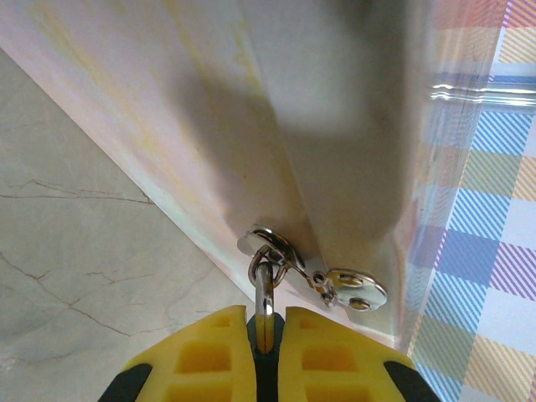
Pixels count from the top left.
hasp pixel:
(334, 285)
